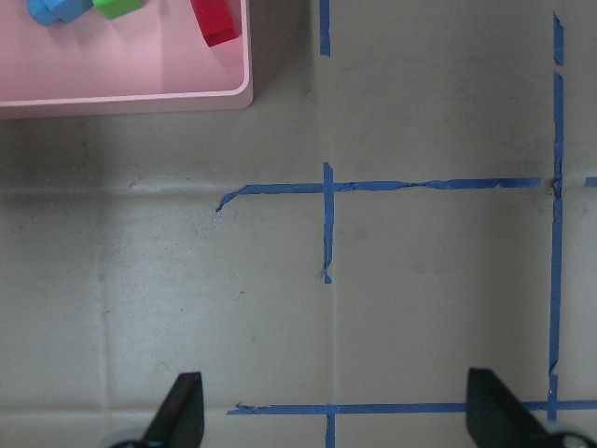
- the red brick at (x=216, y=21) range from camera: 413 mm
- pixel (x=335, y=278) depth estimate: 460 mm
- camera depth of pixel (x=104, y=99): 349 mm
- est. distance the red brick at (x=216, y=21) to pixel (x=252, y=233): 211 mm
- range to pixel (x=145, y=259): 462 mm
